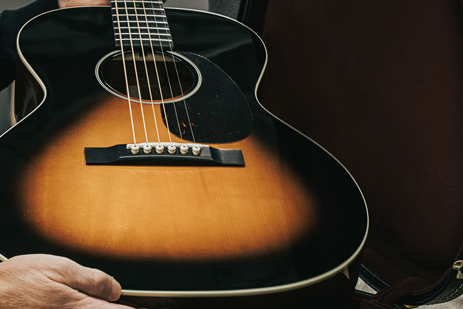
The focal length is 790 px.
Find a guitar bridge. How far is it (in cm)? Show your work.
Pixel: (163, 154)
Endpoints: (85, 154), (242, 155)
Size in pixels = sqrt((242 - 85)^2 + (155 - 154)^2) = 157 px
Actual size ≈ 15.5 cm
Distance = focal length * actual size / size in pixels = 790 * 15.5 / 157 = 78.0 cm
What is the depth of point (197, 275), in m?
0.664
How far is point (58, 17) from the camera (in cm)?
98.3
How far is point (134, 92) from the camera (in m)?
0.898
